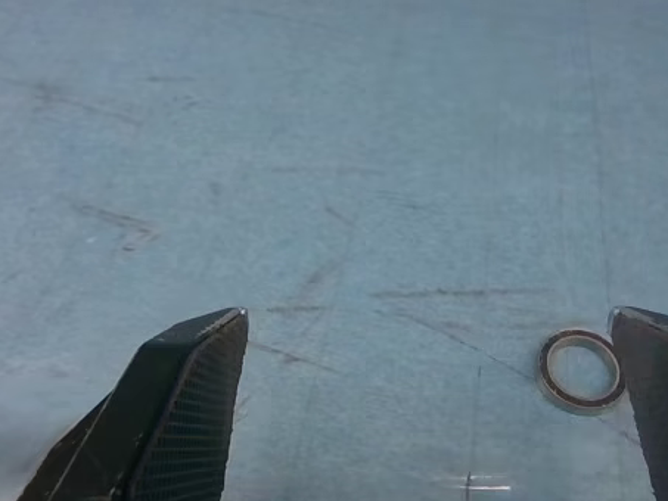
depth of the spot at pixel (220, 118) relative to the spot at pixel (643, 338), how much more
I need it in cm. Number only.
=> 11.8
How much distance separates the camera from the spot at pixel (275, 52) (cm)? Number only.
=> 23.3
Of the spot at pixel (316, 463) and the spot at pixel (272, 277), which one is farther from the camera?
=> spot at pixel (272, 277)
What distance separates the spot at pixel (518, 137) from the camera (cm)? Number only.
=> 19.8
Between the spot at pixel (643, 338) and the spot at pixel (275, 52), how far is it (cm)? Number only.
=> 18.4
Need depth of the spot at pixel (114, 193) from the camera. I need it in cm. Number only.
=> 18.8
what is distance between the spot at pixel (220, 118) and the spot at pixel (114, 193)
I need it in cm. Number only.
=> 4.6
